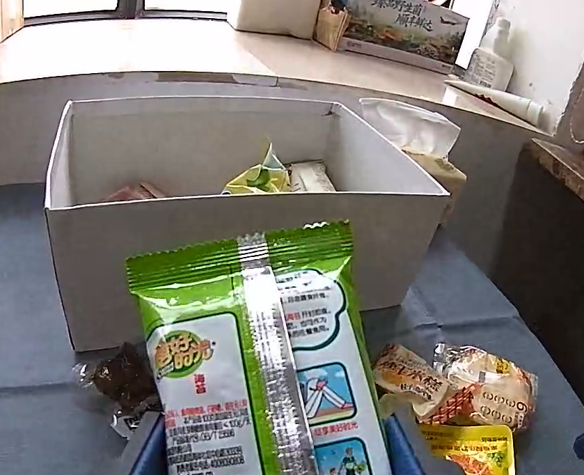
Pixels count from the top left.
more remote of the spot at pixel (17, 78) and the box at pixel (232, 217) = the spot at pixel (17, 78)
camera-to-spot at pixel (503, 377) distance = 302 mm
line length the box at pixel (232, 217) to the green snack packet at pixel (280, 440) = 174 mm
